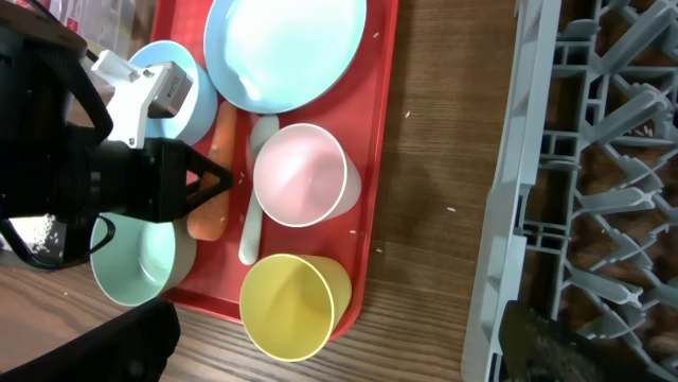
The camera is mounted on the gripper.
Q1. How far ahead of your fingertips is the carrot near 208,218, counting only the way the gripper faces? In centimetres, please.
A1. Approximately 21.5 cm

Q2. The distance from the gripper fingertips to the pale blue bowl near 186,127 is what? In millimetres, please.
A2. Approximately 313 mm

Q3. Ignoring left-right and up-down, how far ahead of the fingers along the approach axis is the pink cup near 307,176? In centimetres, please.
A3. Approximately 22.5 cm

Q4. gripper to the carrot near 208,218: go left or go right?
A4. Left

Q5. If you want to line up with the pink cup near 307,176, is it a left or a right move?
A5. Left

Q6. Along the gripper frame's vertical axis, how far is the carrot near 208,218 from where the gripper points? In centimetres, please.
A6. Down 9.0 cm

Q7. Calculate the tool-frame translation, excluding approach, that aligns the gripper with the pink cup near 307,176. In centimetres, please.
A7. Left 2.7 cm / down 5.1 cm

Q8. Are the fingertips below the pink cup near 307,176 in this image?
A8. Yes

